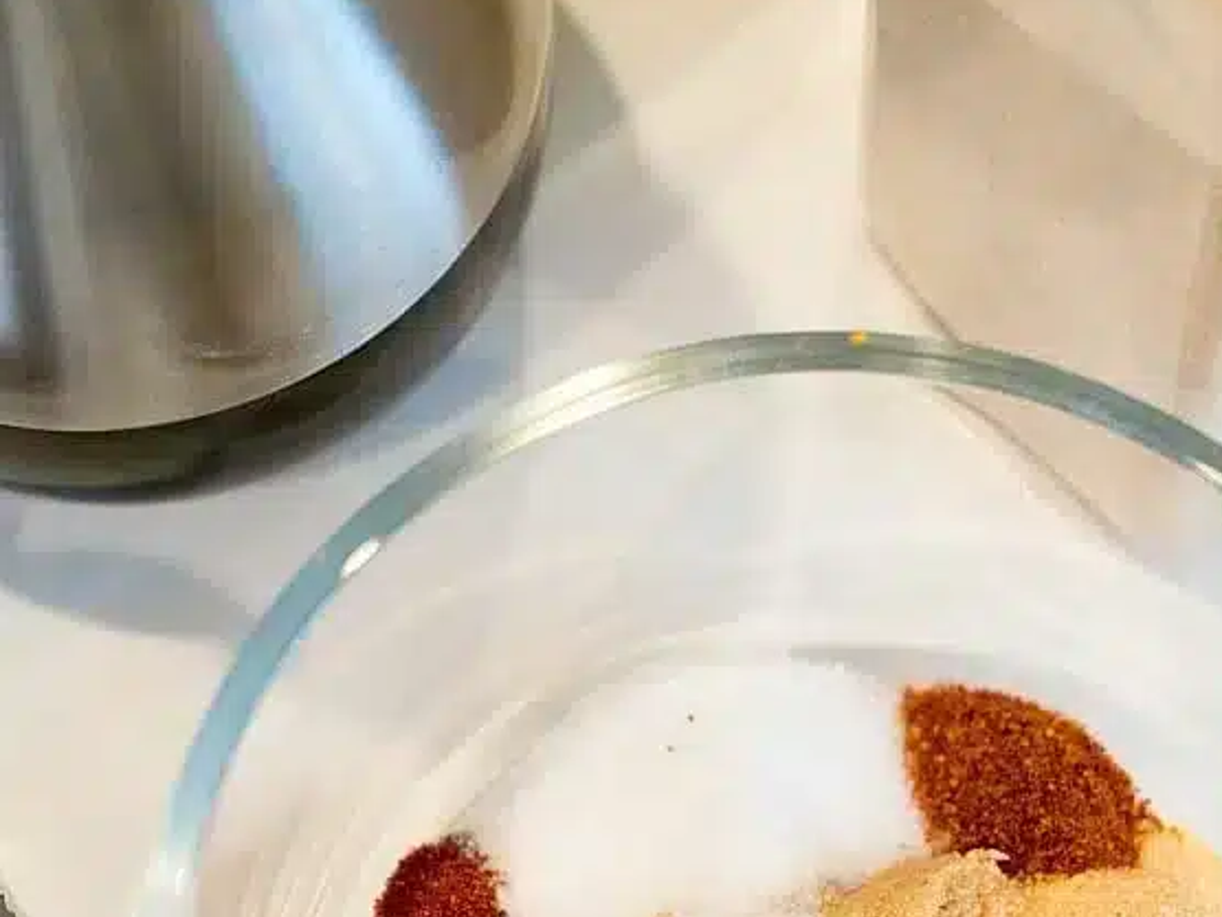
**Is the spot at pixel 794,559 or the spot at pixel 258,75 the nearer one?**
spot at pixel 258,75

**Need depth of the spot at pixel 150,289 from the camera. Measure in cm.**
35

**distance camera the white salt pile
Measure in cm.**
39

**Taking depth into account, what's the distance between the spot at pixel 258,75 and the white salt pile at 702,805? Measure in cm.**
10

**From where this photo was taken, how far away is the spot at pixel 662,388? Measure in cm.**
39

